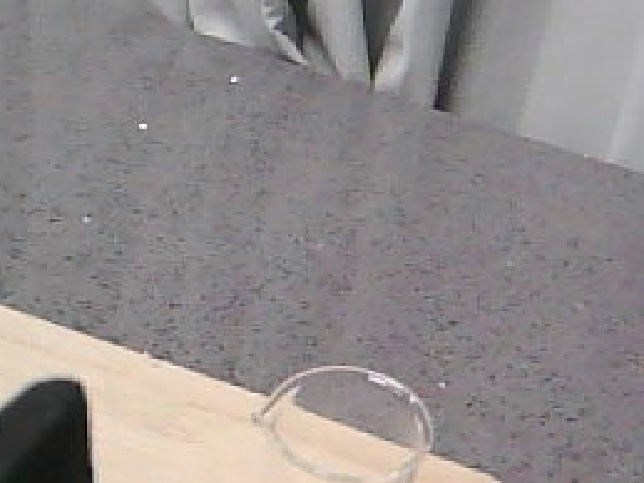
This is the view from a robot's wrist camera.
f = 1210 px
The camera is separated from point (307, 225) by 0.606 m.
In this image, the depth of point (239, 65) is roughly 0.753 m.
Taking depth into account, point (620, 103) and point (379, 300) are 0.239 m apart.
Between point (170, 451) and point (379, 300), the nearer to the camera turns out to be point (170, 451).
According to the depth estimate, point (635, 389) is 0.526 m from the camera.
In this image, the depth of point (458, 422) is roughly 0.493 m.
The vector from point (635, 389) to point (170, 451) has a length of 0.209 m.
